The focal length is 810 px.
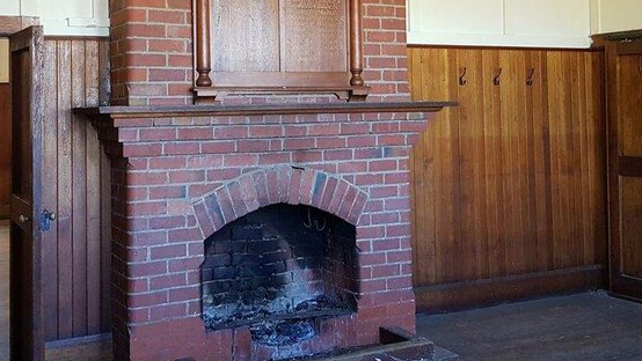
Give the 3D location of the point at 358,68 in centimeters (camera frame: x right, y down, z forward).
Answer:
(21, -62, 450)

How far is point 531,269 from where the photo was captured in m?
5.78

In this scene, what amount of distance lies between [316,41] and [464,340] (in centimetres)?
194

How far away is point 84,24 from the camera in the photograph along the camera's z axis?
165 inches

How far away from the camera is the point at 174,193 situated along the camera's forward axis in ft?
13.3

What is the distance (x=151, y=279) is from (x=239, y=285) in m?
0.76

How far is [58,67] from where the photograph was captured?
4159 mm

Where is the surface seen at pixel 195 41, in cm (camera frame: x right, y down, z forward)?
(-64, -71, 408)

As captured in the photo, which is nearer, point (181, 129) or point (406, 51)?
point (181, 129)

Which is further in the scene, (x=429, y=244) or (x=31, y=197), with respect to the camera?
(x=429, y=244)

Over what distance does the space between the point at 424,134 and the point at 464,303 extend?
1.18 m

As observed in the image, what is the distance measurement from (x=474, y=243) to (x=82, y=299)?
263cm

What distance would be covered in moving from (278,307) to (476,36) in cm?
225

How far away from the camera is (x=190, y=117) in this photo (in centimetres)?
399

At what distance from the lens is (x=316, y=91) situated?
14.5ft

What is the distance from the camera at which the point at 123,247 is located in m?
4.07

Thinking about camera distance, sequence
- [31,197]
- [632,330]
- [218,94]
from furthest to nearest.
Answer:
[632,330], [218,94], [31,197]

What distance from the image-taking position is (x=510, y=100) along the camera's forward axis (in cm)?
561

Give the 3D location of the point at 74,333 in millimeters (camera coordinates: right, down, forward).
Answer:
(-1309, 815, 4302)

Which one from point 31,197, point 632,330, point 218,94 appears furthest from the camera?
point 632,330

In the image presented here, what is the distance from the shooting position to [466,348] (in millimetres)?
4621

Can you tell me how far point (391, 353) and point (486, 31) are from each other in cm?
237

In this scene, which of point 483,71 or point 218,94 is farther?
point 483,71
